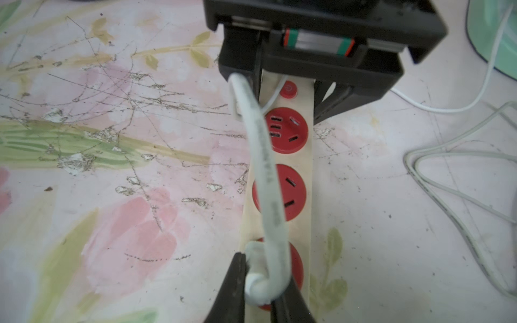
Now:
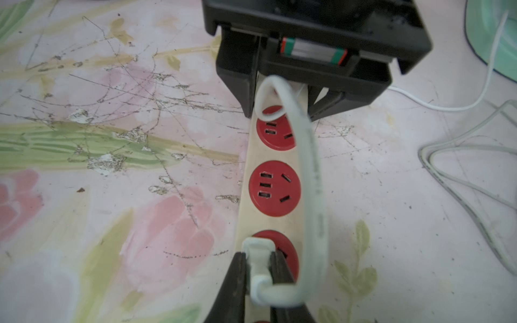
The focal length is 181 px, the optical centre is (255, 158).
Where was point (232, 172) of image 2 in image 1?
[201, 174]
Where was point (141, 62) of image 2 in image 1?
[119, 61]
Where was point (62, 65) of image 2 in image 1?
[42, 65]
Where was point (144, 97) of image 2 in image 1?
[119, 96]
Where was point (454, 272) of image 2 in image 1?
[434, 288]
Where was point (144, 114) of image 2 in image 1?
[118, 113]
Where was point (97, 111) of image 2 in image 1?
[71, 110]
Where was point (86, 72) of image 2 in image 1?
[64, 71]
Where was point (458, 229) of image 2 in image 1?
[443, 242]
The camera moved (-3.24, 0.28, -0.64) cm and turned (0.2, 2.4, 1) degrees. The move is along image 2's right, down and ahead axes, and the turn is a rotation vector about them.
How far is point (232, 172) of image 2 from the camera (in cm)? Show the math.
In image 1: (201, 174)
Lens distortion: small
With the camera's turn undone = (201, 174) rotated by (-0.2, -2.4, -1) degrees = (193, 176)
Shift in x = 193 - 232 = -39 px
Pixels from centre = 193 - 255 = -62 px
Depth = (focal length * move right - pixels from centre * move ahead) / shift = (181 * (-3.24) - (-62) * (-0.64)) / (-39) = (-586.44 - 39.68) / (-39) = -626.12 / (-39) = 16.1 cm
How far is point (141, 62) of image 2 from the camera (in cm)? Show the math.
In image 1: (119, 61)
Lens distortion: small, but non-square pixels can throw off triangulation
Depth by eye ~ 19.2 cm
